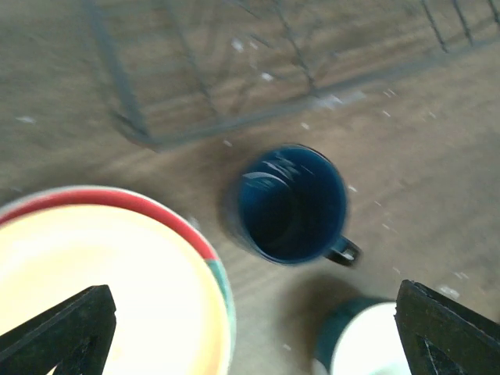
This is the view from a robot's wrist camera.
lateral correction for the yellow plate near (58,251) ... Left.
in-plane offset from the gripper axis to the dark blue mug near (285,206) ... Right: 3 cm, down: 7 cm.
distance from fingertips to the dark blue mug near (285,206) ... 20 cm.
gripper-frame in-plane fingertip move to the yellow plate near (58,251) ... Left: 14 cm, down: 6 cm.
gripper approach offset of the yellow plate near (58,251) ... 11 cm.
